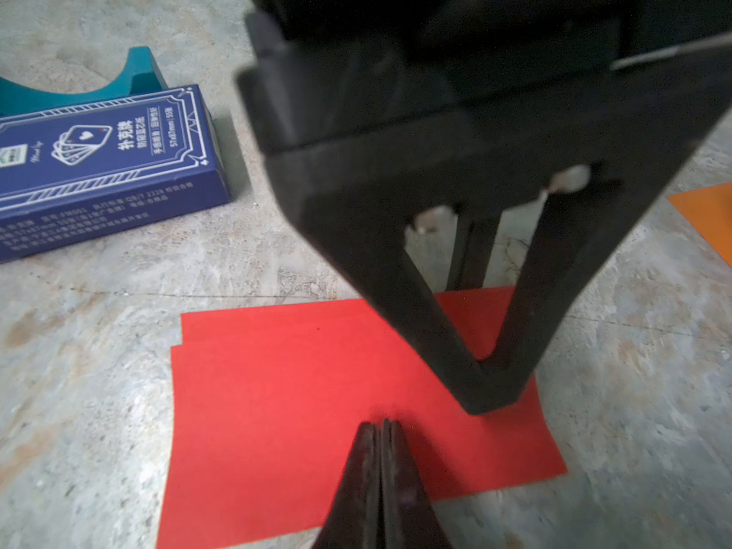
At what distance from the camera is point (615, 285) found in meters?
0.130

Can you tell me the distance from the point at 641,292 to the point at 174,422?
184 mm

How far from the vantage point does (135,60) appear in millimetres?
152

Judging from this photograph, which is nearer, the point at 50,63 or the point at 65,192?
the point at 65,192

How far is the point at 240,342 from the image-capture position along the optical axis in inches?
4.35

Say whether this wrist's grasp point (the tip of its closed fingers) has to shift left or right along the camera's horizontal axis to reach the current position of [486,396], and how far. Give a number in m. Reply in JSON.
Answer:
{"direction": "right", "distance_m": 0.030}

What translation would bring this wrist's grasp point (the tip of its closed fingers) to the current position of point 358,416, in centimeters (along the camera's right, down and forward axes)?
(-0.6, -0.7, 0.5)

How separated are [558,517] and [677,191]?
0.560 ft

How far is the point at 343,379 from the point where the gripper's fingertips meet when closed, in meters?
0.022

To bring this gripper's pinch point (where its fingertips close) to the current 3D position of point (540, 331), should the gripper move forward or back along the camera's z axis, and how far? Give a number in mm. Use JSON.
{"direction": "back", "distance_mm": 25}

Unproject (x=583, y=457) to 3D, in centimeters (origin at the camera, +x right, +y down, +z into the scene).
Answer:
(7.1, 5.5, 9.8)

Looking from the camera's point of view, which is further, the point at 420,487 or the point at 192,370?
the point at 192,370

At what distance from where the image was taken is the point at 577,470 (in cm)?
9.7

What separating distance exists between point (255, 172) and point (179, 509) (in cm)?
12.6

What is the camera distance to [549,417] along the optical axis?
10.3 cm

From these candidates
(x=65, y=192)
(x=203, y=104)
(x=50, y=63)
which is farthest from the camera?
(x=50, y=63)

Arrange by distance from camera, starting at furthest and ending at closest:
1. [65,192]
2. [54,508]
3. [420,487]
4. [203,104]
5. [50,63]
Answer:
[50,63], [203,104], [65,192], [54,508], [420,487]

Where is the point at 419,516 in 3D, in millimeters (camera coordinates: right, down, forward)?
(11, 45, 62)

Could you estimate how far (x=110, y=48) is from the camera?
0.200 m

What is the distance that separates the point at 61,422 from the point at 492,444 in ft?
0.449

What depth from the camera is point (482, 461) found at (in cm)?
9.7

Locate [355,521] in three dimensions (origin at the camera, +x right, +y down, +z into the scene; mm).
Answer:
(-2, 45, 61)

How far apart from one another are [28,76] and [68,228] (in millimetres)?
134

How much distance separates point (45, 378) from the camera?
0.106m

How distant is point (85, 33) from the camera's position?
8.13 inches
